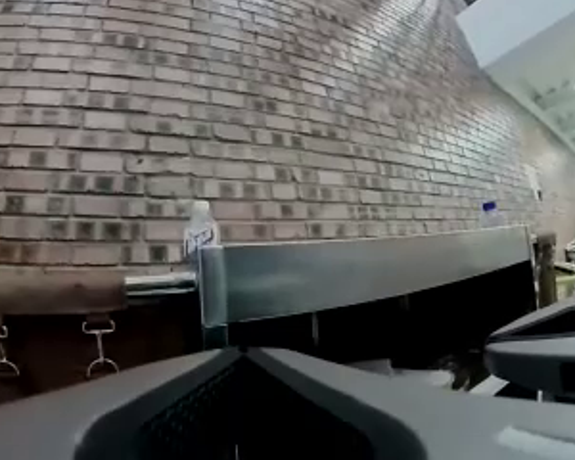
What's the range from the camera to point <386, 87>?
approximately 1.328 m
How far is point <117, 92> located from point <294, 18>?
approximately 0.874 m
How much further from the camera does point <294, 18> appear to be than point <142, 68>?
approximately 0.379 m
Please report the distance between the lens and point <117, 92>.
approximately 0.679 m
